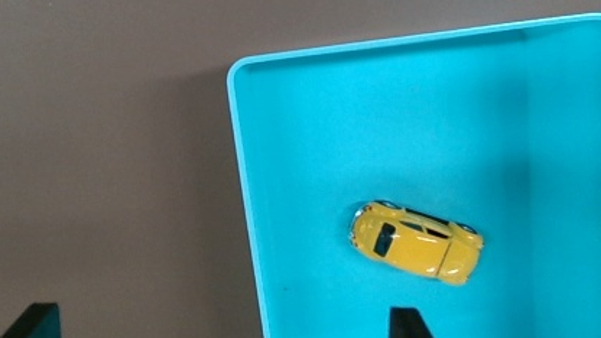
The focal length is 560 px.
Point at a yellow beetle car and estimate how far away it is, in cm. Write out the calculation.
Pixel: (425, 244)
Edges: (353, 222), (478, 261)
Size in pixels = √((478 − 353)² + (261 − 222)²) = 131 px
Physical size ≈ 10.0 cm
Depth = focal length × physical size / size in pixels = 560 × 10.0 / 131 = 42.7 cm
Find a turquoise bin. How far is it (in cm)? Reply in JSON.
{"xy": [483, 127], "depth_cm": 44.7}
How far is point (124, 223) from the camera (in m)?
0.459
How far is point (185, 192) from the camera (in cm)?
45.5
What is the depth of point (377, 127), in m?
0.447
